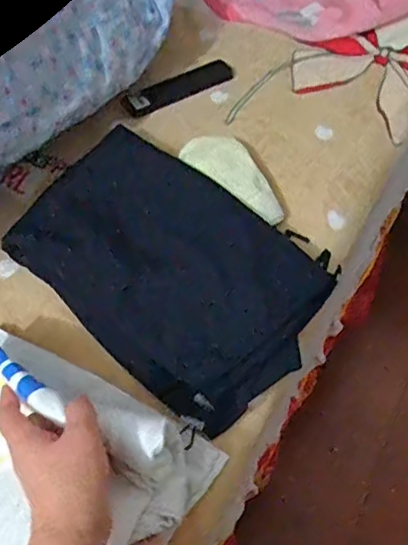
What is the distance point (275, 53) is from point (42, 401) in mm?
558

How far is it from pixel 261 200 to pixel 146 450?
310mm

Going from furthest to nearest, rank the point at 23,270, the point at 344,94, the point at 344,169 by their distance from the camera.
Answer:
the point at 344,94
the point at 344,169
the point at 23,270

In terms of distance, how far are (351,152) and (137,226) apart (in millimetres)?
286

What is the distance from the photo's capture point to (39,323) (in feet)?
1.892

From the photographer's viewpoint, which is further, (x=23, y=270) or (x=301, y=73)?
(x=301, y=73)

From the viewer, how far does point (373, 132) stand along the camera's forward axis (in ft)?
2.371

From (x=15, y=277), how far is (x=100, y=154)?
16.4 cm

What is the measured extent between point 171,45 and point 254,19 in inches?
5.53

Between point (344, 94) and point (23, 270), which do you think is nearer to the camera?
point (23, 270)

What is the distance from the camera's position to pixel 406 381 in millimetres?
1022

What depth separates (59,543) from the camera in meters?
0.343

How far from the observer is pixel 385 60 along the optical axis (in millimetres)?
757

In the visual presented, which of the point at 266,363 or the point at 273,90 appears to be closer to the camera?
the point at 266,363

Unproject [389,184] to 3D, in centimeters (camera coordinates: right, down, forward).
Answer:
(24.8, -11.8, 74.2)

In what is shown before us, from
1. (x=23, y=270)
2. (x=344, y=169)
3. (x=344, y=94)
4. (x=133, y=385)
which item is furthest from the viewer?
(x=344, y=94)

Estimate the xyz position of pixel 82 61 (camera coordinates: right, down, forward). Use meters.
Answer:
(-0.131, -0.228, 0.632)

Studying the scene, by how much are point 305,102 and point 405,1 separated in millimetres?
228

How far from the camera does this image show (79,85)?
635 millimetres

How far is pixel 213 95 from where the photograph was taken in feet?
2.417

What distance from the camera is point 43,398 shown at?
44.5cm

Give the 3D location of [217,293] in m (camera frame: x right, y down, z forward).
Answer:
(0.013, 0.021, 0.559)

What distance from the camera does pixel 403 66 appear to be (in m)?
0.757
